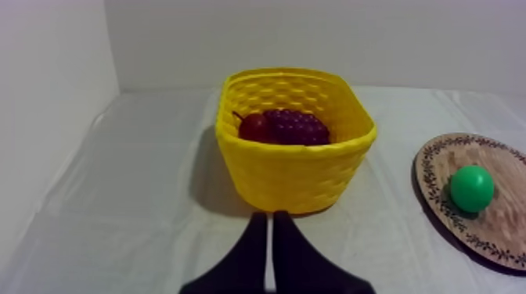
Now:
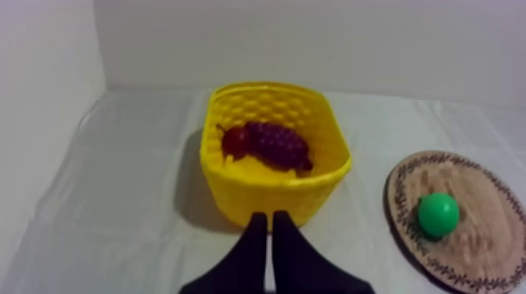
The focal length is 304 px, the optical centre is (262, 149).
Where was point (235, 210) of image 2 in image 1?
[255, 189]
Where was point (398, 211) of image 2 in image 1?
[429, 189]
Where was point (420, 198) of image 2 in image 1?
[450, 177]
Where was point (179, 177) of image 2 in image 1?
[195, 166]
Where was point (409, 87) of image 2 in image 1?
[426, 78]
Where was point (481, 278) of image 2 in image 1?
[524, 253]
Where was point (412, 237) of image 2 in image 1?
[447, 214]
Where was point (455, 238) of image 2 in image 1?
[492, 215]
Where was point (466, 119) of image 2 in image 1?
[486, 106]
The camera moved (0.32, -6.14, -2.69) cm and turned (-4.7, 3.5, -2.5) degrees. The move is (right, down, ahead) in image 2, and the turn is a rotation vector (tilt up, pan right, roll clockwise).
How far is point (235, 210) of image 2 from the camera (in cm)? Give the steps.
In image 1: (255, 189)
Lens distortion: small
Without the rotation = (255, 189) rotated by (4.7, -3.5, 2.5) degrees = (235, 163)
Shift in y = 163 - 210 = -47 px
Pixels from centre = 163 - 149 = 14 px
Depth = (focal length * move down - pixels from centre * move ahead) / shift = (304 * (-6.14) - 14 * (-2.69)) / (-47) = (-1866.56 - (-37.66)) / (-47) = -1828.9 / (-47) = 38.9 cm
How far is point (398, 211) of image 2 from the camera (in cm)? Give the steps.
In image 1: (429, 189)
Lens distortion: too large to triangulate
Depth by eye ≈ 43.7 cm
